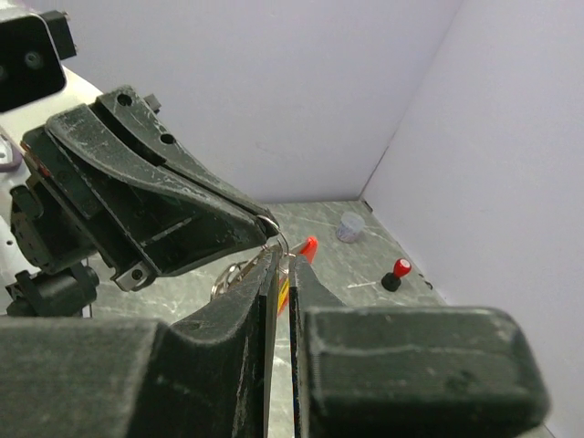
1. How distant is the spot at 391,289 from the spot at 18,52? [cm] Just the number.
75.6
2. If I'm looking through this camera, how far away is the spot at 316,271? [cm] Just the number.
77.7
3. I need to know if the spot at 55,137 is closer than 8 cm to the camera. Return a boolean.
false
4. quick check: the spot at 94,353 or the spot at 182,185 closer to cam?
spot at 94,353
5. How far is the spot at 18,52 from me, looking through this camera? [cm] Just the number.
17.8
